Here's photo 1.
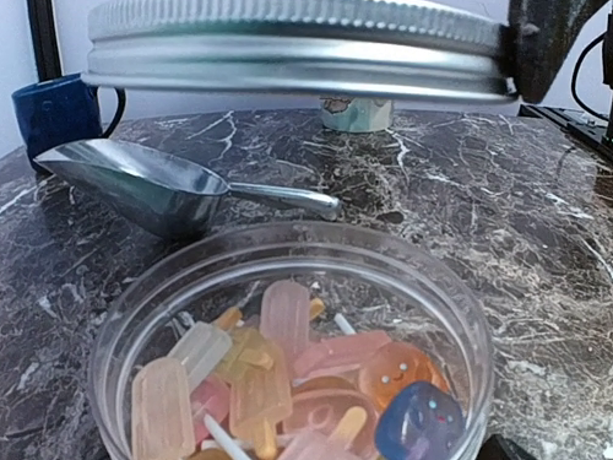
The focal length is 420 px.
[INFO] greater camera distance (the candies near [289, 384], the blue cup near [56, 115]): The blue cup
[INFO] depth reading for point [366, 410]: 3.4 in
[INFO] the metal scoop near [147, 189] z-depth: 8.1 in
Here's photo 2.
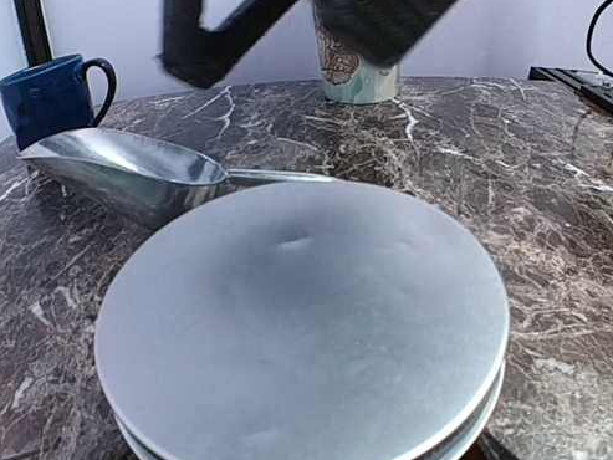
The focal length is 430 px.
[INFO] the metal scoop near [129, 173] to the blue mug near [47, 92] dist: 8.6 in
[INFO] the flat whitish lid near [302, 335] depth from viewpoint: 2.7 in
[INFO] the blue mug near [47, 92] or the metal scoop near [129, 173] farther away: The blue mug
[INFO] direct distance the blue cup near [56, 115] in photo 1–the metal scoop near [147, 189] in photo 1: 8.7 in
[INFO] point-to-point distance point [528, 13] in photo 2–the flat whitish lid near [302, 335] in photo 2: 23.7 in
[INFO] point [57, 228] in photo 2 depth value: 9.6 in
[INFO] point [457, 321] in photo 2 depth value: 2.7 in
